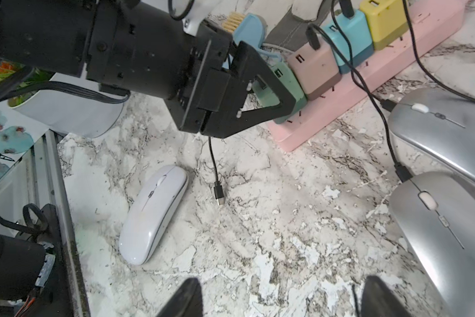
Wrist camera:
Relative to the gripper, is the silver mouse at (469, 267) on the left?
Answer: no
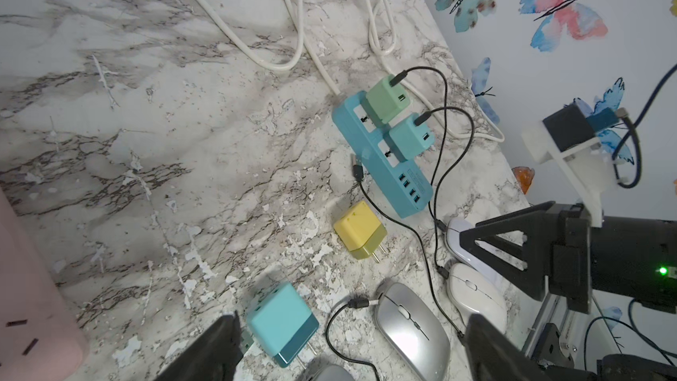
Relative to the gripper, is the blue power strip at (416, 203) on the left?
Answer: no
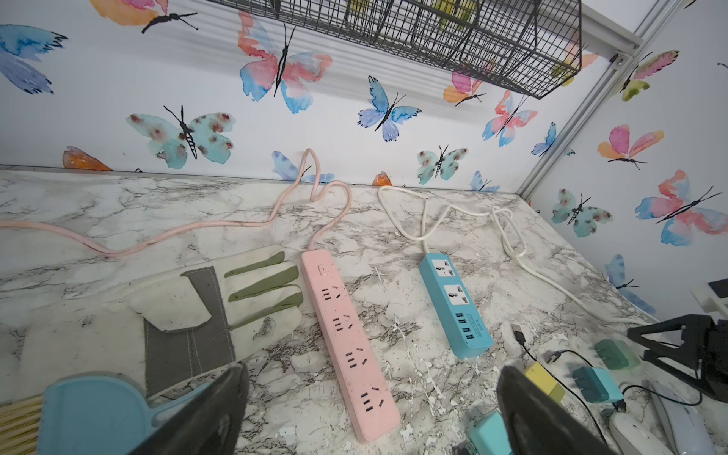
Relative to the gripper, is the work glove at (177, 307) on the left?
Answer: yes
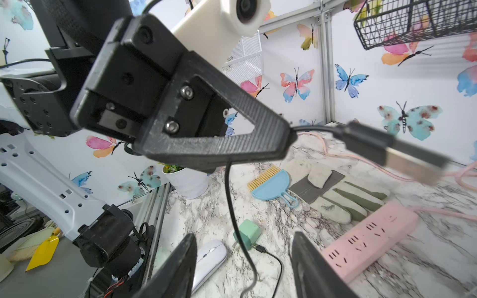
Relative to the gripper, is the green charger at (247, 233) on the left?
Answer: no
